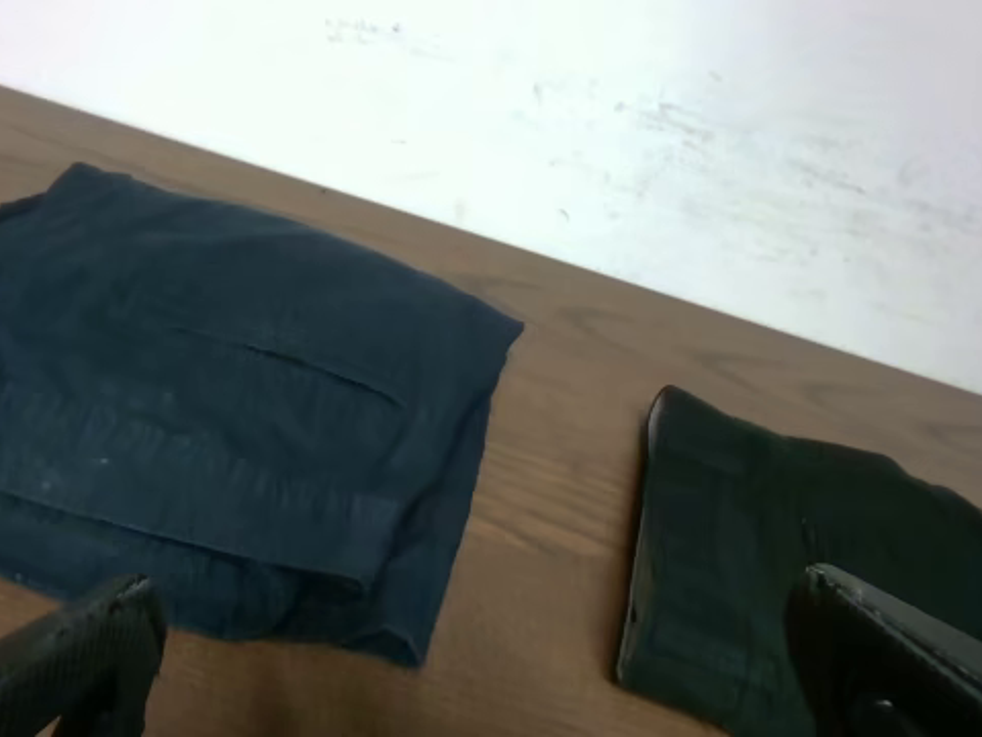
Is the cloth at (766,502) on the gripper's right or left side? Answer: It's right for the cloth at (766,502).
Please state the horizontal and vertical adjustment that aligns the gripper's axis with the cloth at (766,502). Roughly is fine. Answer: Aligning the claw with the cloth at (766,502) in the gripper's frame takes 16 centimeters right and 15 centimeters down.
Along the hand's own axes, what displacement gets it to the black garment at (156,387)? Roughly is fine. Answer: In the end effector's frame, the offset from the fingertips to the black garment at (156,387) is 13 centimeters left, 5 centimeters down and 17 centimeters forward.
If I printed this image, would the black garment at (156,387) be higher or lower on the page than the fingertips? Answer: The black garment at (156,387) is higher in the image.
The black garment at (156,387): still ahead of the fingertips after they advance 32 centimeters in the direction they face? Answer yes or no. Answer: no
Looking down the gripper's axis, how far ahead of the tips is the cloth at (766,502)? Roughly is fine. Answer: It's 22 centimeters.
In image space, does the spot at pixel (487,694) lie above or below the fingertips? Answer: The spot at pixel (487,694) appears below the fingertips in the picture.
